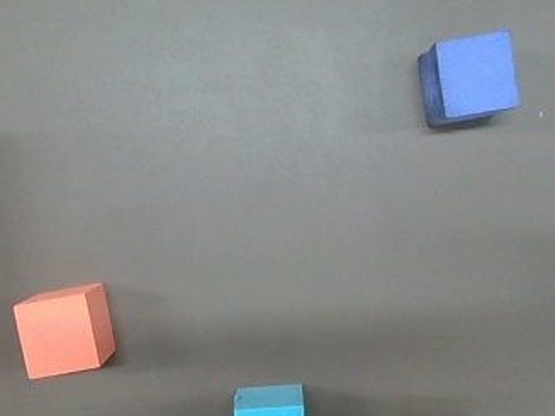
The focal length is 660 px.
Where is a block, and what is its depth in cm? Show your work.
Location: (67, 330)
Edges: (21, 340), (111, 322)
Size in pixels = sqrt((111 - 21)^2 + (340 - 322)^2) = 92 px
Actual size: about 7.6 cm
Depth = focal length * actual size / size in pixels = 660 * 7.6 / 92 = 54.5 cm
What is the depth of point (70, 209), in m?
0.58
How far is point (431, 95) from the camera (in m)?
0.54
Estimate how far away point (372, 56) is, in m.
0.56
